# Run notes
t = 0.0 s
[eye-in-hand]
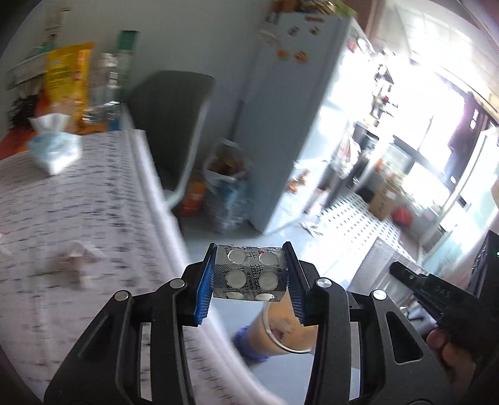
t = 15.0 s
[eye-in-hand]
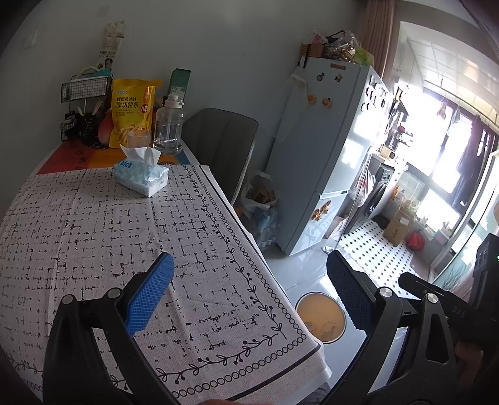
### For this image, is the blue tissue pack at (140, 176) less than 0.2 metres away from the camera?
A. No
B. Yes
A.

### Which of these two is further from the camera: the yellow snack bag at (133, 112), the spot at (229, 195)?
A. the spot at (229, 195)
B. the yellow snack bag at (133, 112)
A.

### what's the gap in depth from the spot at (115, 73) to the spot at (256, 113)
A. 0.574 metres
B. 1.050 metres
A.

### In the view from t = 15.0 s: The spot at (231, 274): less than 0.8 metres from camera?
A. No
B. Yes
B.

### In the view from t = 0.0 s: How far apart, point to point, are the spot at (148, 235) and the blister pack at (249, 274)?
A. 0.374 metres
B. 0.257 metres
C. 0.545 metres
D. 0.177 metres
D.

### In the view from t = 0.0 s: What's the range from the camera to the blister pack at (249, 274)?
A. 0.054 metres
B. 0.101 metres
B.

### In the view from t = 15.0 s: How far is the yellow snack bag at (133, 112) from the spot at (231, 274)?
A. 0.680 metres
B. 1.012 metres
A.

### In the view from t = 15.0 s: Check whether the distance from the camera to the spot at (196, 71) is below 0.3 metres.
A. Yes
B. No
B.

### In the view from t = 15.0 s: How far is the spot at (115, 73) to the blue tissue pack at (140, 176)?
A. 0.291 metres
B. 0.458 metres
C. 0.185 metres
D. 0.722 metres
D.

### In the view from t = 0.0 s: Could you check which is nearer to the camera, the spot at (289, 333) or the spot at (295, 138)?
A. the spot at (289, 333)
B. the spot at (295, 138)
A.

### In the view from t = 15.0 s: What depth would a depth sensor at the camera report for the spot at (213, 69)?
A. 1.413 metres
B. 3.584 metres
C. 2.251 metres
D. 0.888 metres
D.

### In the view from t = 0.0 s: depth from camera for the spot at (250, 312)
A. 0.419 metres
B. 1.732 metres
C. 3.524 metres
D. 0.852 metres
D.

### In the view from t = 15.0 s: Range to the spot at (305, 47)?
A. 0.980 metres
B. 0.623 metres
A.

